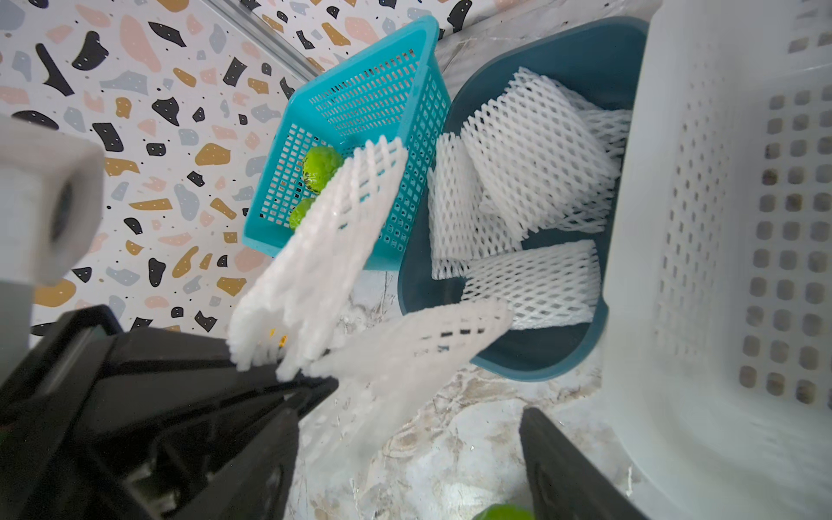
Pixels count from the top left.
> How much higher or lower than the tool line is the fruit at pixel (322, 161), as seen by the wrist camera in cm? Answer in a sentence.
In the tool frame, the fruit at pixel (322, 161)'s up/down displacement from the approach line is 1.0 cm up.
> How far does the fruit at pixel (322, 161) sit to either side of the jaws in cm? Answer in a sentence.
I need to move sideways to line up with the fruit at pixel (322, 161), and the move is 14.2 cm to the left.
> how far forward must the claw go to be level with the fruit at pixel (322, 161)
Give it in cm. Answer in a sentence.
Moving straight along its axis, the tool tip reaches the level of the fruit at pixel (322, 161) after 41.0 cm.
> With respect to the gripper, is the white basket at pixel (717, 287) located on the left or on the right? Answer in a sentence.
From the hand's current position, the white basket at pixel (717, 287) is to the right.
